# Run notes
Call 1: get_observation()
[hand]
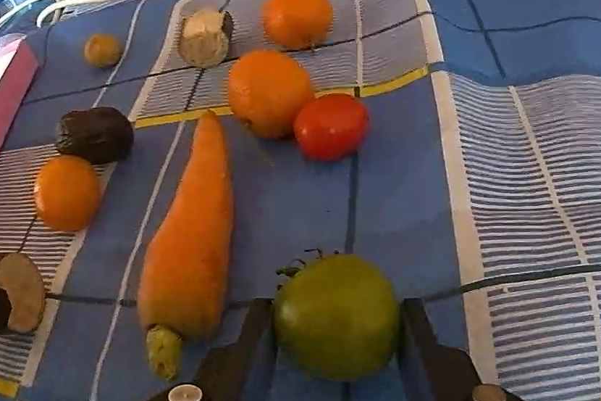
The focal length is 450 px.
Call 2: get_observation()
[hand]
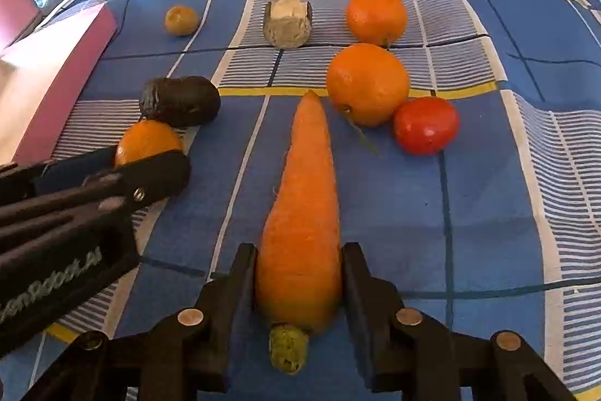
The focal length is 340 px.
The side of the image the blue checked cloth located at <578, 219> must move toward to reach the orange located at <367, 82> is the left.
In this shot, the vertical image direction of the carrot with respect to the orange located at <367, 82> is down.
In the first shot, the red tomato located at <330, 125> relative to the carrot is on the right.
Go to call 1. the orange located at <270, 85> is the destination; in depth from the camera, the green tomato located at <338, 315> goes farther
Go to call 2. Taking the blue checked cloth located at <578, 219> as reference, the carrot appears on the left side in the photo.
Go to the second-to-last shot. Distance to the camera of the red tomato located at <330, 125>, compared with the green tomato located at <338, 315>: farther.
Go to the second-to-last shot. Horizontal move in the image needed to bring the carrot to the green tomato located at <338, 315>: right.
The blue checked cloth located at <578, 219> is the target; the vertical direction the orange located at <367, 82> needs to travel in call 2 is down.
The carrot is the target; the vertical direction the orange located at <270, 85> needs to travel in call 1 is down.
